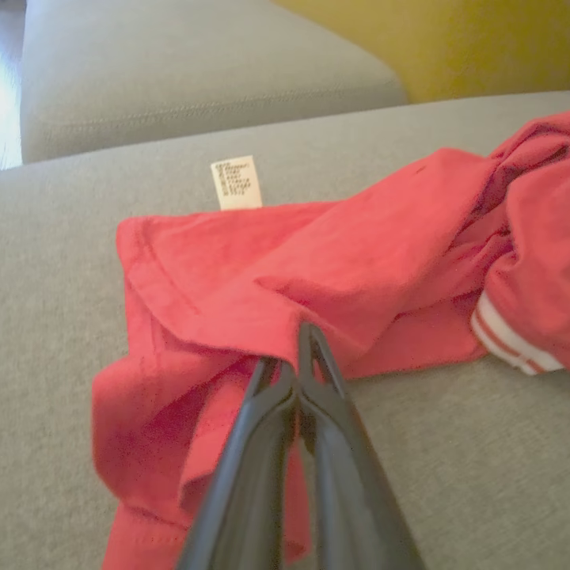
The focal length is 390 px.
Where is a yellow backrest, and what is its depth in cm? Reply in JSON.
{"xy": [446, 39], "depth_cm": 56.9}
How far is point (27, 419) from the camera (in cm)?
14.9
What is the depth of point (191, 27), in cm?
62.6
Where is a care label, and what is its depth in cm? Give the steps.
Position in the image: (237, 183)
Edges: (215, 188), (257, 180)
Size in pixels = √((257 − 215)² + (188 − 180)²) = 43 px
True size ≈ 2.5 cm
Distance from the camera = focal length × true size ÷ size in pixels = 390 × 2.5 ÷ 43 = 22.7 cm
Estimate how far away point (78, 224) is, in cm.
23.4
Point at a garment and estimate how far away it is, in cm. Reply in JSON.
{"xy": [389, 261], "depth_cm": 15.4}
